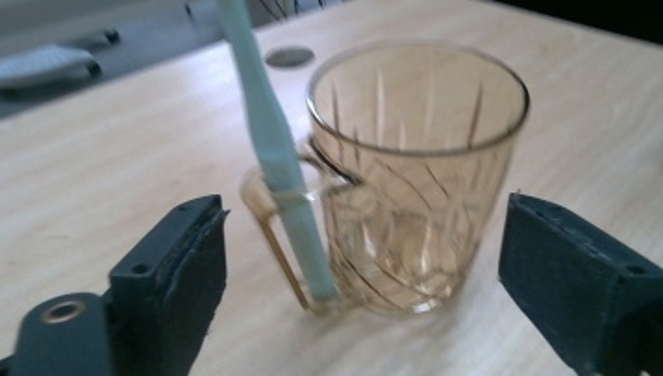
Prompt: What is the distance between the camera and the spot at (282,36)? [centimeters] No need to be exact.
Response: 45 centimeters

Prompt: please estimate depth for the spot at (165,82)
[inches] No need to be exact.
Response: 15 inches

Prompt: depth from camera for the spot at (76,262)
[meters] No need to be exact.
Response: 0.22 meters

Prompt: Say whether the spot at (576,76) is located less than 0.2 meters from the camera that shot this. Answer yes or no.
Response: no

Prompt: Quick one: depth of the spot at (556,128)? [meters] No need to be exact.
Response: 0.29 meters

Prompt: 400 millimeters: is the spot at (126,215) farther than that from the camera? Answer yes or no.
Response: no

